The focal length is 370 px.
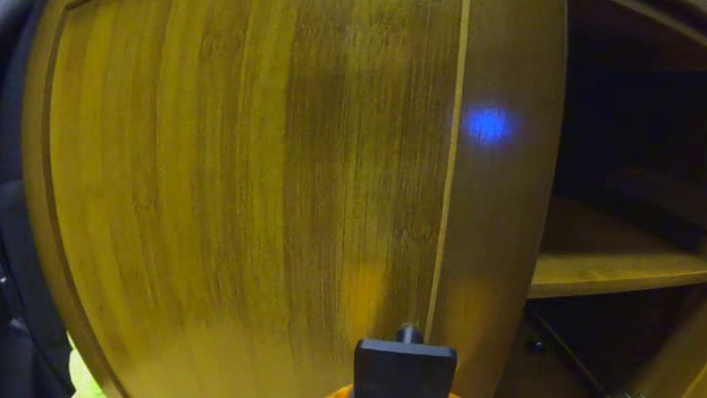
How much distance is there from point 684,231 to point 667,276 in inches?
4.75

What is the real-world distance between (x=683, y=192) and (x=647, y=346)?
8.18 inches

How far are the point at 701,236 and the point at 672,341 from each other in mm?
137

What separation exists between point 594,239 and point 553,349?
1.052ft

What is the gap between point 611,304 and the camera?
37.7 cm

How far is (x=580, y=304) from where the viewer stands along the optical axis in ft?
1.456

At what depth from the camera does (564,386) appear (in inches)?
15.01

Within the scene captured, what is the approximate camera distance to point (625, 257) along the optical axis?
22.4 cm

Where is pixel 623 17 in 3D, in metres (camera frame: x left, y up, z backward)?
(-0.164, 0.138, -0.156)

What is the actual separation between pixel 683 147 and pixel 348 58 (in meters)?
0.371

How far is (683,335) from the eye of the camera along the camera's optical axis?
0.762ft

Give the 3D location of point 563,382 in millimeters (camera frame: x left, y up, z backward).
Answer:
(-292, -293, -389)

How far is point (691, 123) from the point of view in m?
0.243

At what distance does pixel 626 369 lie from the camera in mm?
307

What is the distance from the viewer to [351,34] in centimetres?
10.7

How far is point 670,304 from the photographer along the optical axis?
0.265 meters

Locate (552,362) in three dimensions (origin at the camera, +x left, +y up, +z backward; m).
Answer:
(-0.296, -0.279, -0.439)
